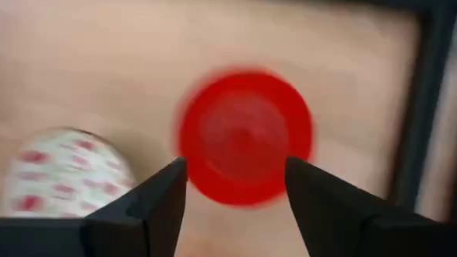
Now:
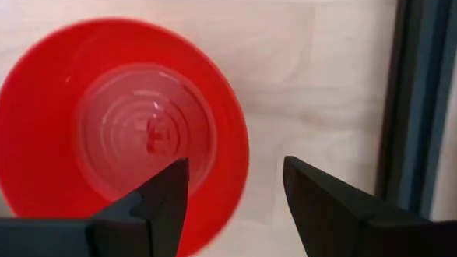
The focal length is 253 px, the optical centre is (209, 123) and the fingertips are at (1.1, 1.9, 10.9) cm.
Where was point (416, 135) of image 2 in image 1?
[413, 155]
